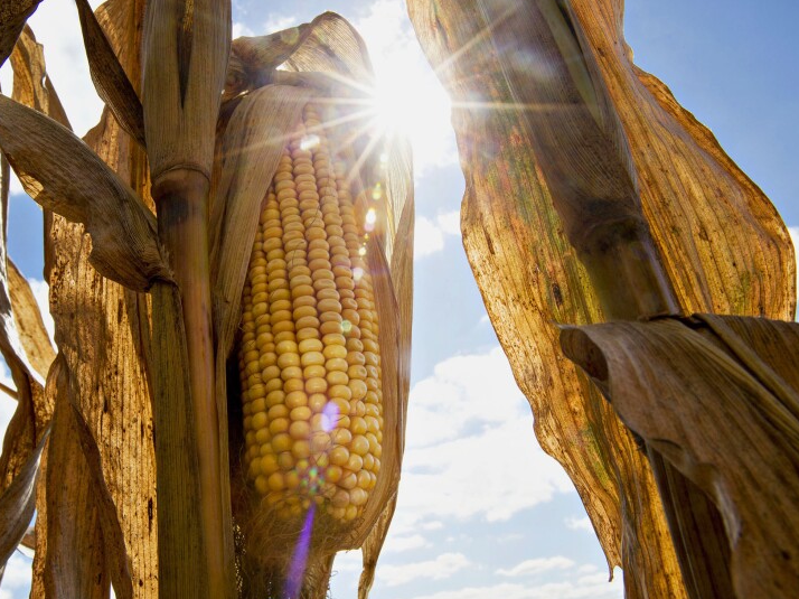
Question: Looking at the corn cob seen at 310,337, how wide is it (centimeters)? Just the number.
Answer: 5.1

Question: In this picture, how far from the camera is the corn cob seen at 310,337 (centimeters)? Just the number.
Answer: 34.5

